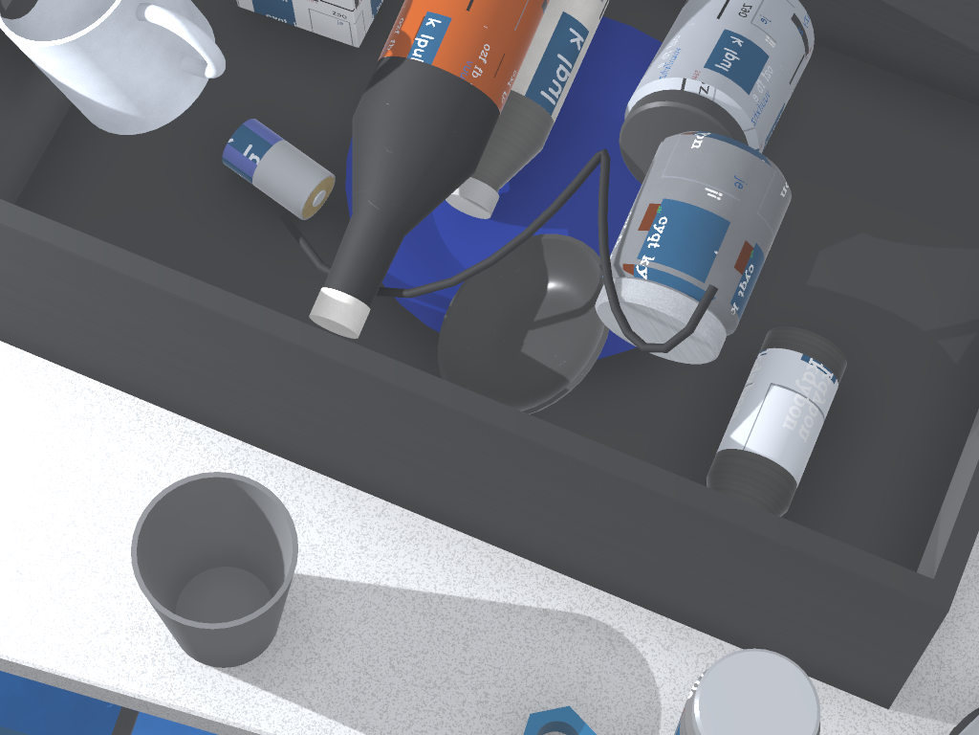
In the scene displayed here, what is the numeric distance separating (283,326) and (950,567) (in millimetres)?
363

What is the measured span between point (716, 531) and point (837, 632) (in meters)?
0.10

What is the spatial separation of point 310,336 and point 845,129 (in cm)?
42.4

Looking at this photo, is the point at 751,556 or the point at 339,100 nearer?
the point at 751,556

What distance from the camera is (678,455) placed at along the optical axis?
1.53 meters

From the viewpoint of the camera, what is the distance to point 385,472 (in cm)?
147.3

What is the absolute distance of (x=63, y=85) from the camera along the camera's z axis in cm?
145.7

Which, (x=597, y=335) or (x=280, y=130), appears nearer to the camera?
(x=597, y=335)

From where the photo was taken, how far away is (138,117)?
1478 mm

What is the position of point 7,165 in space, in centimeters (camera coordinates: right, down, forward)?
(-28.2, -11.8, 153.8)

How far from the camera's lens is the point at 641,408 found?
154.0cm

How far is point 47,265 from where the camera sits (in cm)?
141.1

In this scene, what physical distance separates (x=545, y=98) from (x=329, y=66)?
0.15 metres

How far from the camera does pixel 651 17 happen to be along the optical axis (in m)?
1.65

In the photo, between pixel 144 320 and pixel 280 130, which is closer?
pixel 144 320

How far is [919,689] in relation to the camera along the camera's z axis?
1479 millimetres

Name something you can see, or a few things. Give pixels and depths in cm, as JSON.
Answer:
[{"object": "mug", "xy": [121, 57], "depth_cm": 143.3}, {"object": "cup", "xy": [216, 565], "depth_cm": 148.5}]

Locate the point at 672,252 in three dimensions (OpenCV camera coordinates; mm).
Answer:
(98, -61, 1404)
